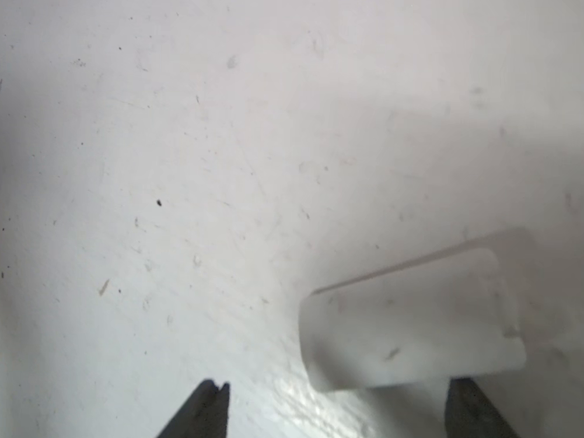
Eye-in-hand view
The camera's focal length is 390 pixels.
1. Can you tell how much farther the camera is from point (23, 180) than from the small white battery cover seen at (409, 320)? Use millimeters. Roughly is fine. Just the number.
127
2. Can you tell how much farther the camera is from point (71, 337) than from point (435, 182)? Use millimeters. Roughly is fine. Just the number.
93
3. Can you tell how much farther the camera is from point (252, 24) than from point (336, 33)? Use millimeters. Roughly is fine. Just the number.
20
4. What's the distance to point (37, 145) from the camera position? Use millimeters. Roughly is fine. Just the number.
222
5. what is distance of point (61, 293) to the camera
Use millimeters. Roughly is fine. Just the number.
201
